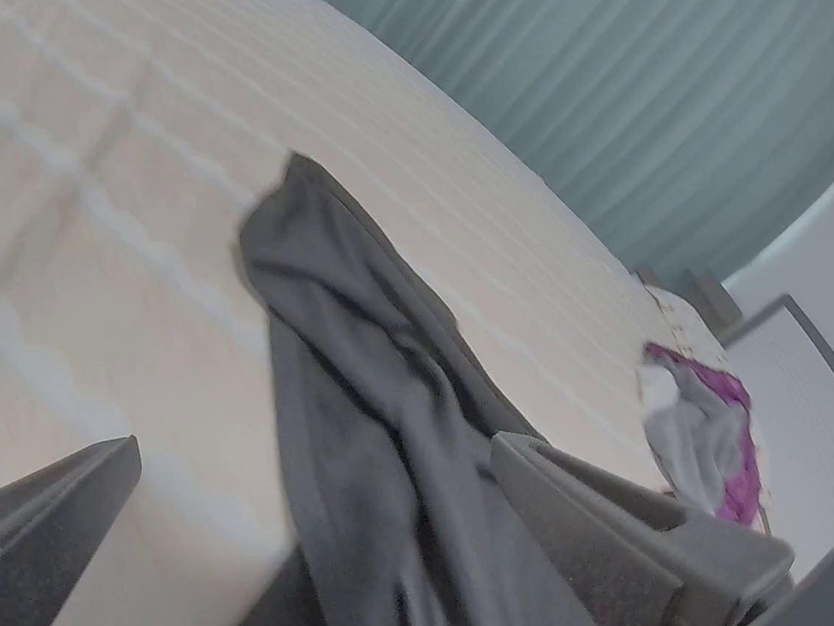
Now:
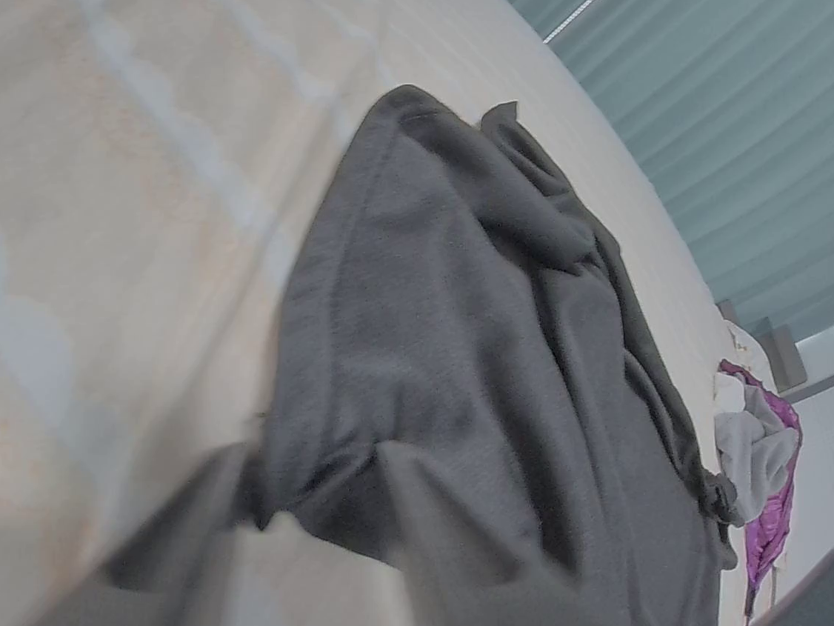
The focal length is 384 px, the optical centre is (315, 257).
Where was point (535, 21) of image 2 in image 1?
[402, 36]
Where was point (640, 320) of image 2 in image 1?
[493, 400]
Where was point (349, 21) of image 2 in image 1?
[61, 134]
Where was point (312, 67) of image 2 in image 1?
out of view
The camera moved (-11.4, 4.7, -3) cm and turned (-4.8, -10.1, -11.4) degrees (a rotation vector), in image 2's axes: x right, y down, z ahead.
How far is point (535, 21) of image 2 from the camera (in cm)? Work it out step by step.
Match in image 1: (402, 36)
Lens distortion: too large to triangulate
Depth by eye ≈ 118.4 cm
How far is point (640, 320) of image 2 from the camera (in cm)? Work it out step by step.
Match in image 1: (493, 400)
Lens distortion: too large to triangulate
Depth by eye ≈ 23.0 cm
